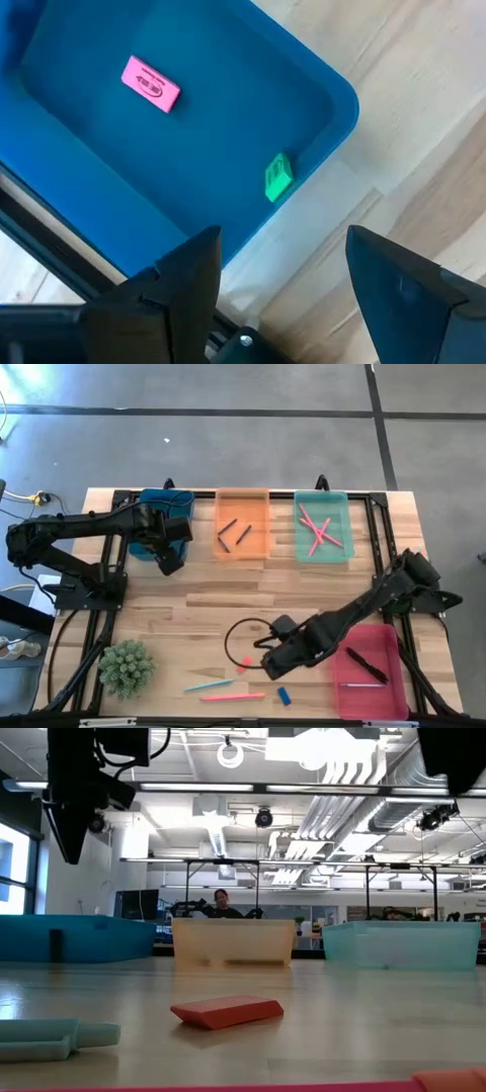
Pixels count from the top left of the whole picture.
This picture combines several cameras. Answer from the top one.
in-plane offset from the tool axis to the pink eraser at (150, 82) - left by 9.4 centimeters; up by 4.3 centimeters
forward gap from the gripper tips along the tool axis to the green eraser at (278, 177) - 10.1 centimeters
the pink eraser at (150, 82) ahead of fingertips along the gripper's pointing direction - 16.3 centimeters
